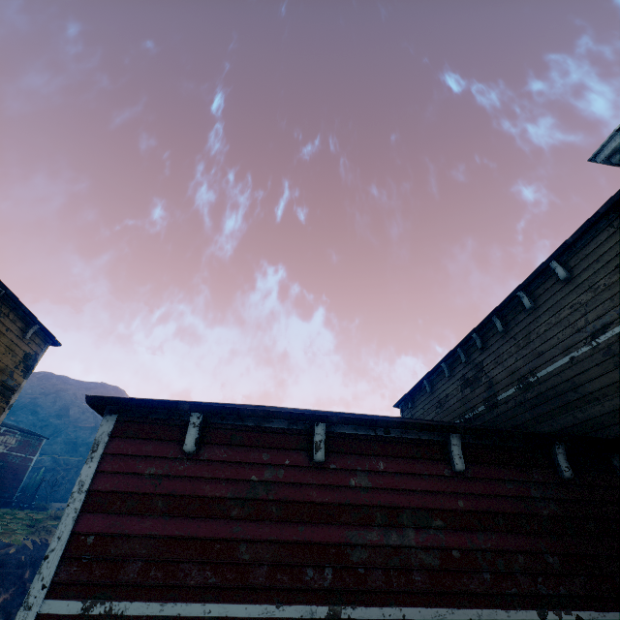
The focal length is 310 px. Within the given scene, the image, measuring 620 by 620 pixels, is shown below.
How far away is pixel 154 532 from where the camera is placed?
368cm

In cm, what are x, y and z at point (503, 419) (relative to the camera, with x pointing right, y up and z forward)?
(521, -296, 835)

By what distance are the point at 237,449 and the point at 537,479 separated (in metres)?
4.54

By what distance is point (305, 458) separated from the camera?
4.41 metres

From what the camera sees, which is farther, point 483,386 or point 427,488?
point 483,386

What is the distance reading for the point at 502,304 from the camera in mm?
8578

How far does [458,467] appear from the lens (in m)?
4.57

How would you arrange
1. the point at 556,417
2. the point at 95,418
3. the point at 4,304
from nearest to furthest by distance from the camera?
the point at 556,417 → the point at 4,304 → the point at 95,418

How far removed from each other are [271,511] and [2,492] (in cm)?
4402

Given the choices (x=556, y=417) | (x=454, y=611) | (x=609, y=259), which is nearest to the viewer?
(x=454, y=611)

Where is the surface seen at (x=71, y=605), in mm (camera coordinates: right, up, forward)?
(-2481, -3075, 3221)

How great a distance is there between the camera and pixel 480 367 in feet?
31.3

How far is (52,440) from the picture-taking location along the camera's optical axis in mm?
57000

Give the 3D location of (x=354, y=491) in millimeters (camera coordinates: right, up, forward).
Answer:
(607, -2499, 4266)

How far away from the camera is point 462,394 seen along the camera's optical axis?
10.2m

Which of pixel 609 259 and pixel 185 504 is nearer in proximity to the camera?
pixel 185 504

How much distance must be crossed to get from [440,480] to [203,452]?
341 centimetres

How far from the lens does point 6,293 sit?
8812 millimetres

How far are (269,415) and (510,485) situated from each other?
12.2ft

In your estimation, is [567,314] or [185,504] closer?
[185,504]

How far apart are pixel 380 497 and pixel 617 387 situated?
5.06 meters

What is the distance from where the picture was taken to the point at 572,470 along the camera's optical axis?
4.91m

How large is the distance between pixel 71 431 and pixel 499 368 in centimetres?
7634
